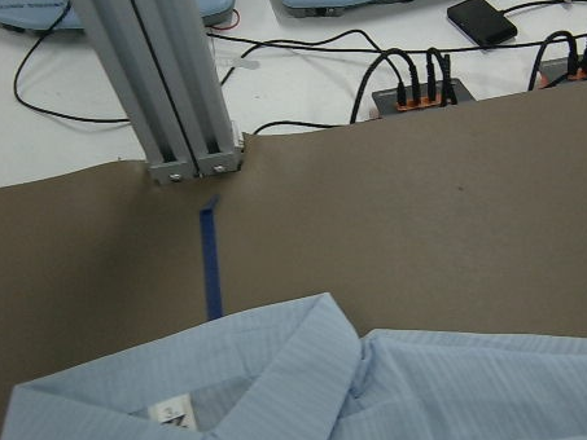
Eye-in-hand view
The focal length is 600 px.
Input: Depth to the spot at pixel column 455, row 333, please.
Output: I'd estimate 373 mm.
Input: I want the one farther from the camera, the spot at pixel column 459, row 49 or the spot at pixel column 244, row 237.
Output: The spot at pixel column 459, row 49 is more distant.
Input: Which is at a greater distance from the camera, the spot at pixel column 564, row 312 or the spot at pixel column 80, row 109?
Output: Probably the spot at pixel column 80, row 109.
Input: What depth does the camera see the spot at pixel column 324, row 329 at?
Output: Somewhere near 372 mm.
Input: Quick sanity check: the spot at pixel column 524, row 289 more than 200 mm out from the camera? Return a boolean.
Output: true
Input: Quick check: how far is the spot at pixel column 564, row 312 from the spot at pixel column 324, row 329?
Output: Approximately 152 mm.
